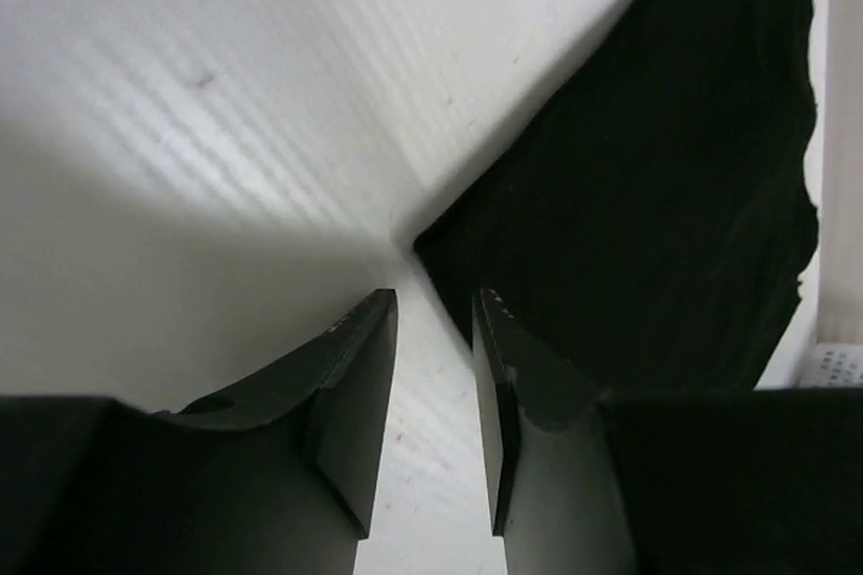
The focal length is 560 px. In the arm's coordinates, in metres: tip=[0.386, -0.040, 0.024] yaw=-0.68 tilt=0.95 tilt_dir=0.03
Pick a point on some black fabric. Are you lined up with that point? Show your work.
Black fabric: pixel (640, 228)
Spot straight below the gripper: (400, 290)
Error right in the image ≈ 0.135 m
Error up in the image ≈ -0.011 m (measured parallel to the ground, though from here the point appears above the landing spot)
Image right, in the arm's axes = (cos(yaw), sin(yaw)) = (cos(-0.68), sin(-0.68)) = (0.778, -0.629)
Image up, in the arm's axes = (-sin(yaw), cos(yaw)) = (0.629, 0.778)
Move = error right × image right + error up × image up = 0.135 × (0.778, -0.629) + (-0.011) × (0.629, 0.778) = (0.098, -0.093) m
Goal = tip + move = (0.386, -0.040) + (0.098, -0.093) = (0.484, -0.133) m
Distance to move = √(0.098² + (-0.093)²) = 0.135 m
Lined up (within 0.02 m)? 0.135 ≥ 0.02, so no
